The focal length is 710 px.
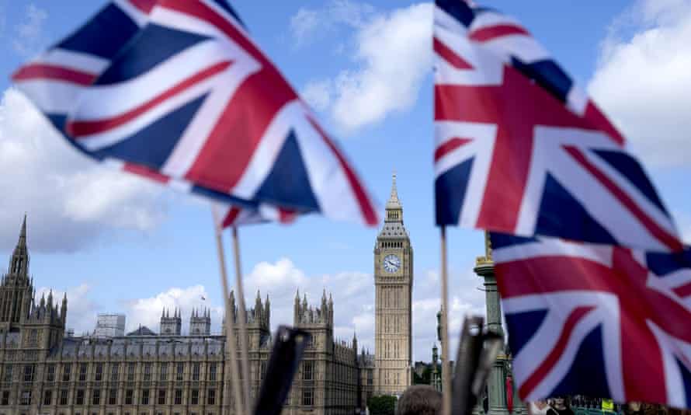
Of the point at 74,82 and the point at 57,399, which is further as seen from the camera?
the point at 57,399

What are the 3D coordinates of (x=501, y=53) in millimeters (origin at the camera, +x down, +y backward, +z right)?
(-1037, -4770, 1053)

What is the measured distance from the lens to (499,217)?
460 centimetres

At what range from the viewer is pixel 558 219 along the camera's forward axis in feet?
14.9

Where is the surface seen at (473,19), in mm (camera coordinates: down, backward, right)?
(-1342, -5051, 916)

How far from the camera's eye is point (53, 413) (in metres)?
73.6

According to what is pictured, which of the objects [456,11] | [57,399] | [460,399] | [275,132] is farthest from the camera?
[57,399]

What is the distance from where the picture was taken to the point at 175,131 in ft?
13.9

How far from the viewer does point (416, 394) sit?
159 inches

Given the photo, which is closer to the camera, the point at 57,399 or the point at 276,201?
the point at 276,201

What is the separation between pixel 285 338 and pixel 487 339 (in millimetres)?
1110

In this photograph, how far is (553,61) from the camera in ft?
15.1

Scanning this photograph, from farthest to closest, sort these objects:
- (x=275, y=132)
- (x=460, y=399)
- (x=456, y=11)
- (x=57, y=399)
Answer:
(x=57, y=399) → (x=456, y=11) → (x=275, y=132) → (x=460, y=399)

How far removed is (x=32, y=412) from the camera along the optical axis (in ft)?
241

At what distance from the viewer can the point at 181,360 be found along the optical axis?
73.4 metres

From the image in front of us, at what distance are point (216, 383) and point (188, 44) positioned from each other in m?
70.9

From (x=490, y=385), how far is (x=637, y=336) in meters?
12.7

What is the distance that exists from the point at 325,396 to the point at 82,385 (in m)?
26.4

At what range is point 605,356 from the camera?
5285 mm

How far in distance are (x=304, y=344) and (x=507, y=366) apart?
15.0 metres

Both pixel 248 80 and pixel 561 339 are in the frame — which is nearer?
pixel 248 80

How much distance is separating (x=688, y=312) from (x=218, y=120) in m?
3.87

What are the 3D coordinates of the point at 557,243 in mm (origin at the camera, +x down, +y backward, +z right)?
(280, -5492, 1645)
